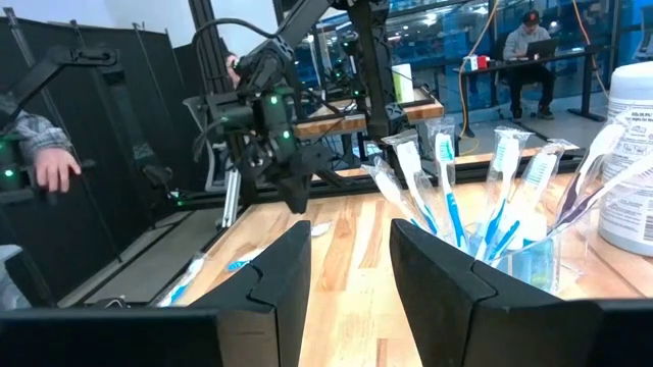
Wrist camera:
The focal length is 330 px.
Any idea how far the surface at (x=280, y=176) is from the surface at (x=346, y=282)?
209 mm

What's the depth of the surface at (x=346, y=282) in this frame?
446 mm

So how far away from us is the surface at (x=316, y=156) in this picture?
509 mm

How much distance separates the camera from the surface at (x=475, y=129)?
4127 mm

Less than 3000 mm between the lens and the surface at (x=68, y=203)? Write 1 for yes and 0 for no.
1

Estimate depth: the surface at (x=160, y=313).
35 mm

